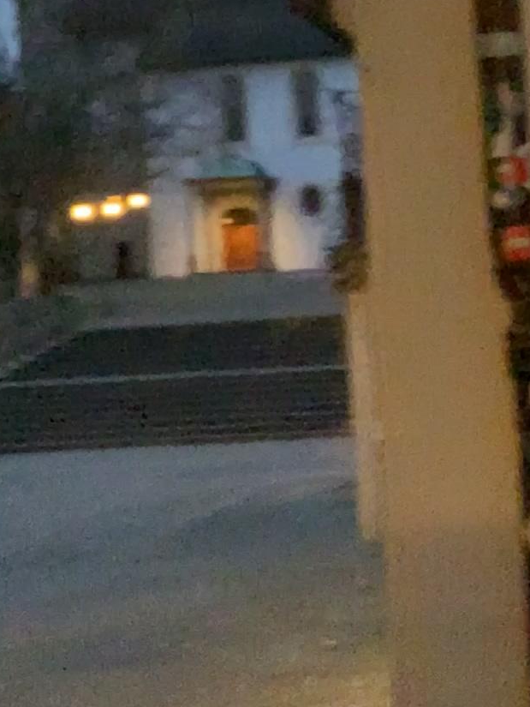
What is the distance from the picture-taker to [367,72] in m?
2.85

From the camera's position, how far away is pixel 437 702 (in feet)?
9.40

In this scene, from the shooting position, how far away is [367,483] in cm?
287

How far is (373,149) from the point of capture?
9.35 ft

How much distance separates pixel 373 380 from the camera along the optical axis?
284cm

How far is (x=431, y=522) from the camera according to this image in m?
2.84

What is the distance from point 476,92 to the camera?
2743mm

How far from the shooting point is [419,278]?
2.81 metres

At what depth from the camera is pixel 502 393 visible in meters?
2.81
